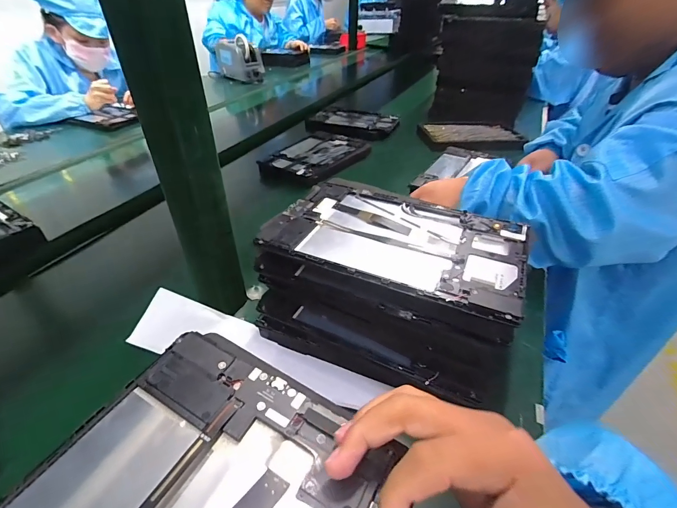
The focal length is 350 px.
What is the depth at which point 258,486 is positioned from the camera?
0.160 metres

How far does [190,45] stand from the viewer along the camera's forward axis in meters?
0.278

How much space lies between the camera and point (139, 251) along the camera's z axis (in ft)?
1.833

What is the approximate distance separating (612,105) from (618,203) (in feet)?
0.827

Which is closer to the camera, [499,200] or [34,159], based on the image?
[499,200]

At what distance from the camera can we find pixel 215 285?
0.390m

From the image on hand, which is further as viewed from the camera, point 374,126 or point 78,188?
point 374,126

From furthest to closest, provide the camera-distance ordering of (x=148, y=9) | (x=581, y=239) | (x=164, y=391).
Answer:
(x=581, y=239)
(x=148, y=9)
(x=164, y=391)

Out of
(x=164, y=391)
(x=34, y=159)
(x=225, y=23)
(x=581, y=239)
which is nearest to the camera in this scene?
(x=164, y=391)

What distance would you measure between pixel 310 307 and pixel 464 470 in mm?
256

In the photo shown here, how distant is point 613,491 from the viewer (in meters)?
0.169

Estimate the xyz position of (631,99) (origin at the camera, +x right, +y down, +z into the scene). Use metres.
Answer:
(0.397, -0.208, 0.487)

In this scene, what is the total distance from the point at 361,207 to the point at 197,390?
261 mm

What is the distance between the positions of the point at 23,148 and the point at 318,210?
3.187ft

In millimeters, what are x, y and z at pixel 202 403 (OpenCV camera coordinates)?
(-75, 83, 186)

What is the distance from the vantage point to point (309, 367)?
371 millimetres

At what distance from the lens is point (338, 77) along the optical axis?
250.3 cm

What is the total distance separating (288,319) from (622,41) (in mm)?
615

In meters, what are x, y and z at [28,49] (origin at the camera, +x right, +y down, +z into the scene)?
(-0.967, -0.635, 1.069)

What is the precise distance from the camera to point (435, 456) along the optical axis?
0.139 meters

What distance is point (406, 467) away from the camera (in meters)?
0.140

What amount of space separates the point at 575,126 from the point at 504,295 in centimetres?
58.2

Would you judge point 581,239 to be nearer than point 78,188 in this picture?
Yes
